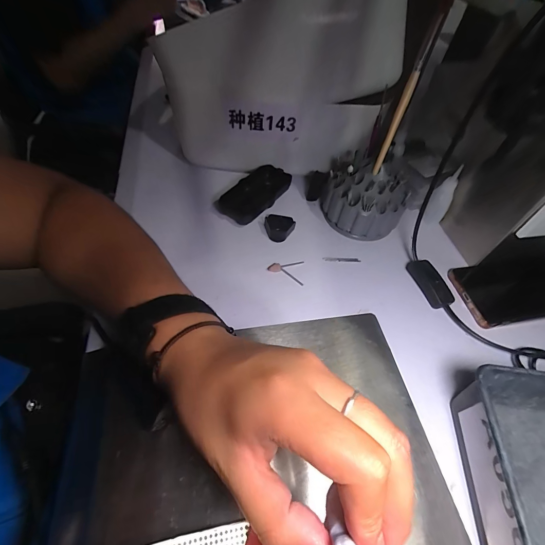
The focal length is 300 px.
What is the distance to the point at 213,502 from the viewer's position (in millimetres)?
223

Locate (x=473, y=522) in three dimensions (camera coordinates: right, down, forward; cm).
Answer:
(15.2, 18.9, 22.7)

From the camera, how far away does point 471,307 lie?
34.0 cm

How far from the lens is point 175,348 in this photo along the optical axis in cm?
19.6

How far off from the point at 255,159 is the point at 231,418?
36.6 cm

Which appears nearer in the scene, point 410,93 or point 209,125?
point 410,93

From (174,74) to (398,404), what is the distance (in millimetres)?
462

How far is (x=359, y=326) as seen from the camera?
32.1cm

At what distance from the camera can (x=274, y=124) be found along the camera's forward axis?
1.265 feet

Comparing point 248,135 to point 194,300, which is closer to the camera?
point 194,300

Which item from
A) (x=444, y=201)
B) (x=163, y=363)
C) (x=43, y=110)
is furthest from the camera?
(x=43, y=110)

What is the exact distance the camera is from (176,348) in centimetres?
19.6

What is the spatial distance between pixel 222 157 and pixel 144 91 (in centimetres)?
38.0

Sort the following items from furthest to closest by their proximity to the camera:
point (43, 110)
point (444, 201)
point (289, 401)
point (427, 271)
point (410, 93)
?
1. point (43, 110)
2. point (444, 201)
3. point (427, 271)
4. point (410, 93)
5. point (289, 401)

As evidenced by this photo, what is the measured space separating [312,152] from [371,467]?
38.6 centimetres

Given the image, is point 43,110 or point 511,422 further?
point 43,110

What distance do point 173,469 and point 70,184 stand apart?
279 millimetres

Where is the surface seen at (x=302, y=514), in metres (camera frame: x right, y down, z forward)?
(0.014, 0.111, 0.138)

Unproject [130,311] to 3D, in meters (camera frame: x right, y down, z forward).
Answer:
(-0.106, 0.029, 0.225)

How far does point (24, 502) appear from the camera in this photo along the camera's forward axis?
0.982 ft

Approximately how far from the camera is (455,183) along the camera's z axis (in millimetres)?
381

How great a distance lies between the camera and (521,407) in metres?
0.275

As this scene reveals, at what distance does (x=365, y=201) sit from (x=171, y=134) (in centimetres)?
31.8
